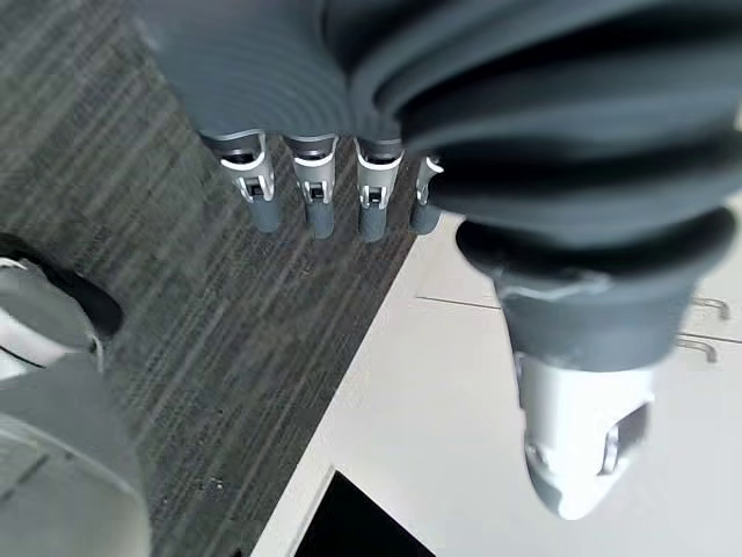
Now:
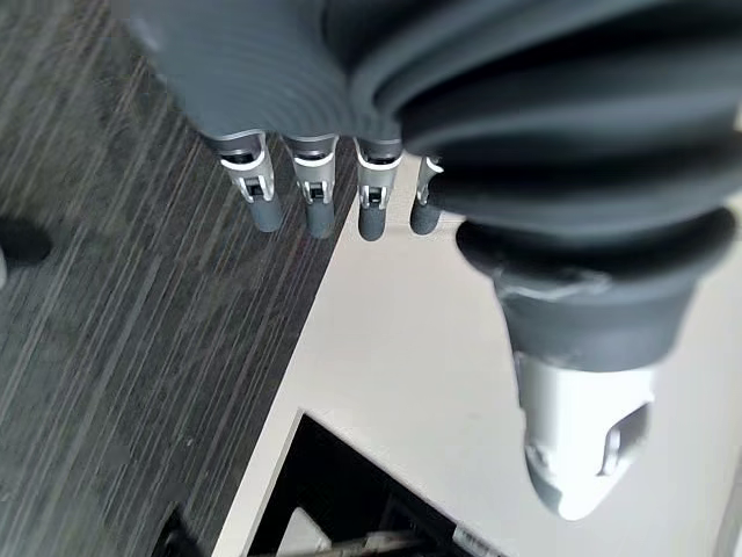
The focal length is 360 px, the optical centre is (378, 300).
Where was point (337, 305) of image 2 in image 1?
[378, 363]
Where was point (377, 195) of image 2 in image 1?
on the gripper
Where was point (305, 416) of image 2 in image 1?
[337, 472]
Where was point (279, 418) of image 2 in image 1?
[310, 470]
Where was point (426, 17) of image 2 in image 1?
on the gripper
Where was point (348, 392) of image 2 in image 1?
[384, 454]
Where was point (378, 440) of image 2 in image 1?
[415, 510]
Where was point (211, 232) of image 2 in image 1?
[275, 283]
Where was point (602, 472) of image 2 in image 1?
on the gripper
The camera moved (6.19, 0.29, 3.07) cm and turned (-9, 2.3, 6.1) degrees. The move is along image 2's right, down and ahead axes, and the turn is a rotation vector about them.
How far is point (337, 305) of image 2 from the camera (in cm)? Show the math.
Match in image 1: (378, 363)
Lens distortion: small
Without the rotation = (378, 363) rotated by (9, -2.3, -6.1) degrees = (367, 306)
Parallax in x = 367 - 337 = 30 px
Pixels from centre = 367 - 378 = -11 px
Depth = (focal length * move right - pixels from centre * move ahead) / parallax = (360 * 6.19 - (-11) * 3.07) / 30 = (2228.4 - (-33.77)) / 30 = 2262.17 / 30 = 75.4 cm
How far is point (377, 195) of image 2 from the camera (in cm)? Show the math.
Match in image 1: it moves with the camera, so can't triangulate
Estimated depth: about 14.8 cm
